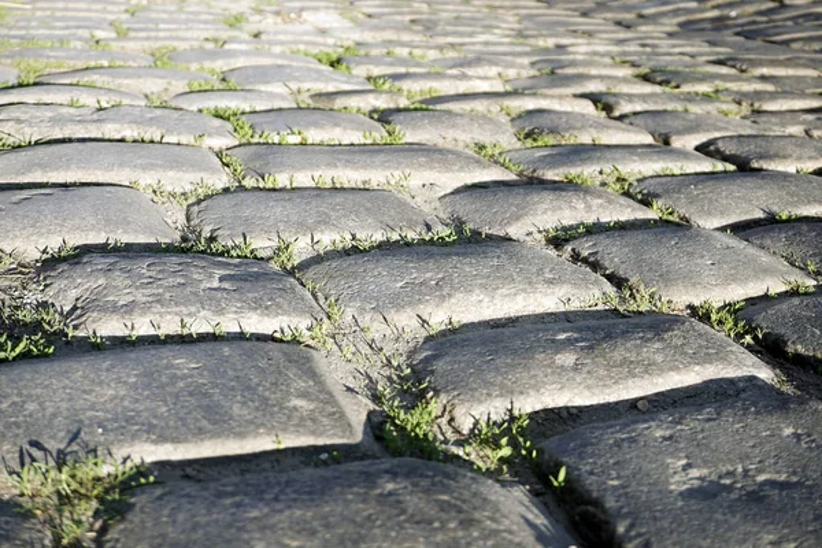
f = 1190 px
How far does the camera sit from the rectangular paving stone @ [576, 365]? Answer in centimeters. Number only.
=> 65
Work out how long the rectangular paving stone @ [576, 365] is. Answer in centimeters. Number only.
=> 19
